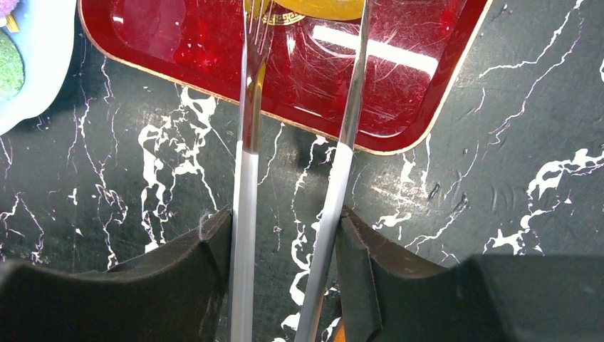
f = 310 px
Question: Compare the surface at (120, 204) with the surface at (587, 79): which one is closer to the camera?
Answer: surface at (587, 79)

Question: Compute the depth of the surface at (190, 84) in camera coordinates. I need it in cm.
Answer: 20.8

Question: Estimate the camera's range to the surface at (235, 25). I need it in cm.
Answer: 20.5

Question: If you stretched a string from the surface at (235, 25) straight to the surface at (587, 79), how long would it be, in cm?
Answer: 22.3

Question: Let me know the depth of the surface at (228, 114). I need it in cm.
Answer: 22.7

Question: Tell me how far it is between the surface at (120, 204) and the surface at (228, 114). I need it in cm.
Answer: 12.9

